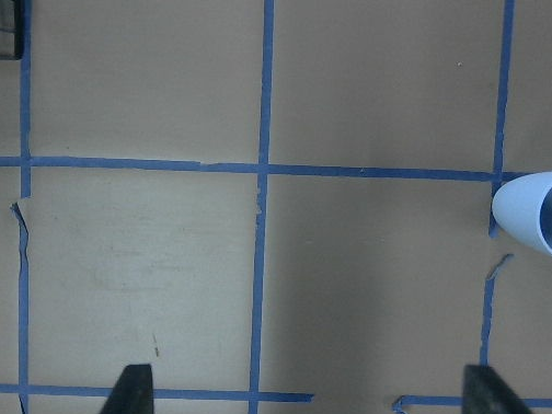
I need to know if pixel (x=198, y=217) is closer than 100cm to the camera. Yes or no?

yes

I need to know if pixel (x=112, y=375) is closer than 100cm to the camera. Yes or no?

yes

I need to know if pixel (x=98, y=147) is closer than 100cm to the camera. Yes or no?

yes

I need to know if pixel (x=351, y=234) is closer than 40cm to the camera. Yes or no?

no

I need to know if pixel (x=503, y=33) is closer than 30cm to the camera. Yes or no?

no

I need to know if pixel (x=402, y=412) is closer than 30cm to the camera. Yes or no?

no

